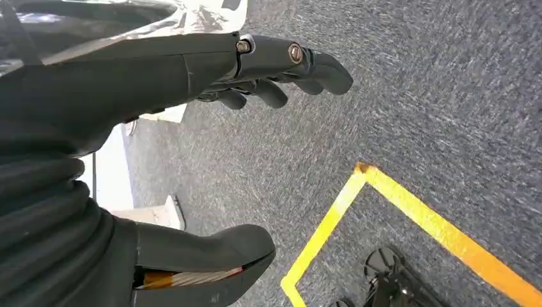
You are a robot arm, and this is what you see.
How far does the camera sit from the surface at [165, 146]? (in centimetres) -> Roughly 157.0 centimetres.
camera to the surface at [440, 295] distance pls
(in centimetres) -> Roughly 48.0 centimetres.
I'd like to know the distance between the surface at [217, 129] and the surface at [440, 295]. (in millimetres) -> Roughly 914 millimetres.
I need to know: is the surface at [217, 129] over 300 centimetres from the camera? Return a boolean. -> False
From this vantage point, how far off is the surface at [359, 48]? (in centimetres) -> Roughly 66.7 centimetres.
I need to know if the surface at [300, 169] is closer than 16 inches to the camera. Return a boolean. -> False
